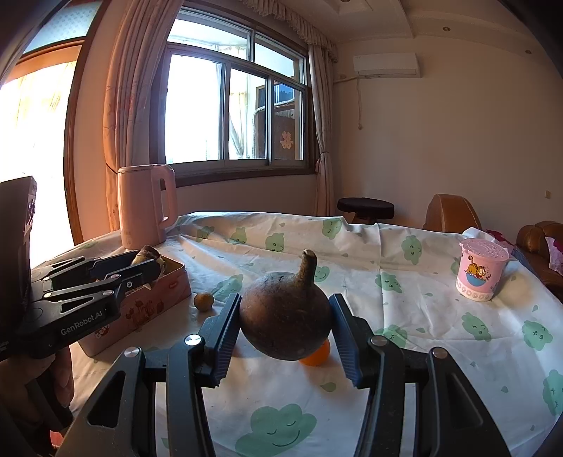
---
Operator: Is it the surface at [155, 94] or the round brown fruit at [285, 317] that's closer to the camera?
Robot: round brown fruit at [285, 317]
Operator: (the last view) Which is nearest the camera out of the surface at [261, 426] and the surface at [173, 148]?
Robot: surface at [261, 426]
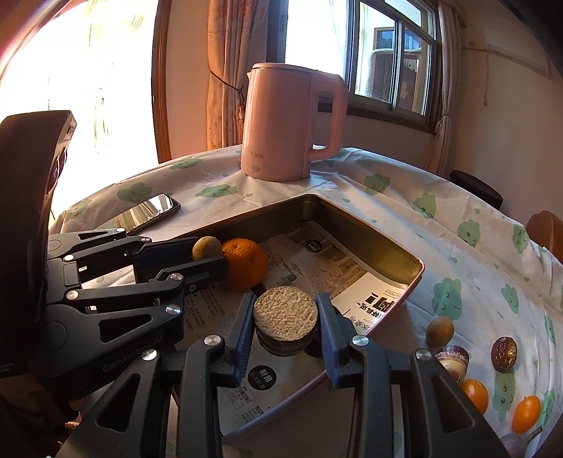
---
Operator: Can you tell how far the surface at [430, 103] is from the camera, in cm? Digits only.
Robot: 142.5
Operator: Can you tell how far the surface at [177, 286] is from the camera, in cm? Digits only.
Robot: 10.2
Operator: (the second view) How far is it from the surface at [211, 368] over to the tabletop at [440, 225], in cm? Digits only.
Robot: 35.1
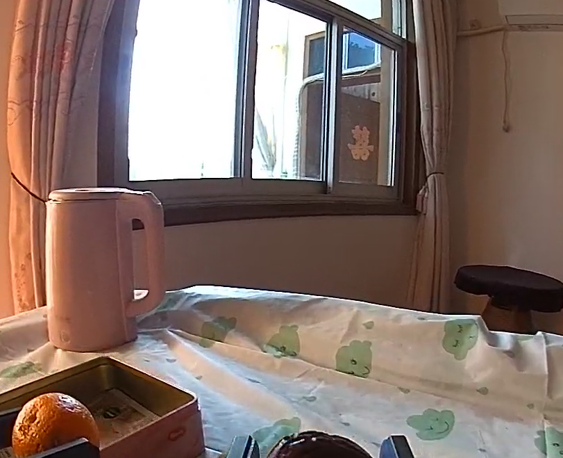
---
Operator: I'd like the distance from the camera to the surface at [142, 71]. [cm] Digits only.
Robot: 140.0
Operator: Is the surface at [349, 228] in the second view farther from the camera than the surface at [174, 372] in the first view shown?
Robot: yes
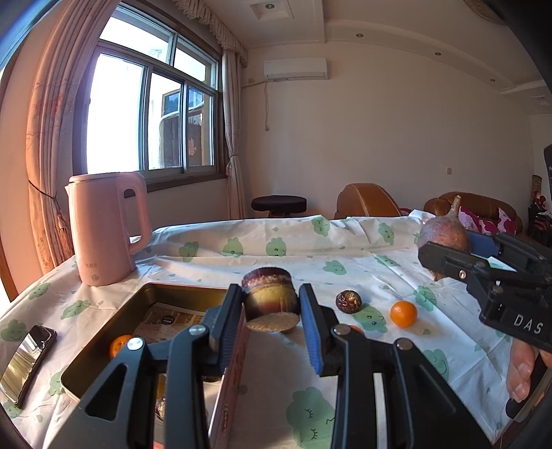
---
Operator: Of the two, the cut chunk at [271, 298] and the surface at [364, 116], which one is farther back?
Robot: surface at [364, 116]
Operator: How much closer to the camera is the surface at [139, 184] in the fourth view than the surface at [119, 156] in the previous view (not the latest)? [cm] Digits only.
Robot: 95.1
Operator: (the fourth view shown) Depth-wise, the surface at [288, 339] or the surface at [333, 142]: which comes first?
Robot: surface at [288, 339]
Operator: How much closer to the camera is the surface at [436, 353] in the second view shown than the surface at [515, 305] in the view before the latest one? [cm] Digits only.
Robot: 171.0
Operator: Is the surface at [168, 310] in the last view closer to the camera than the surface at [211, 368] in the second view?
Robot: no
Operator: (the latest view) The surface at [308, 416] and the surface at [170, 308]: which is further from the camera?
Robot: surface at [170, 308]
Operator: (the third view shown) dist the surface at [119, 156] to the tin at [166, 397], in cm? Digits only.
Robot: 110.8
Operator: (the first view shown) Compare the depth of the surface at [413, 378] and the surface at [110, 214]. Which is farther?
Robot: surface at [110, 214]
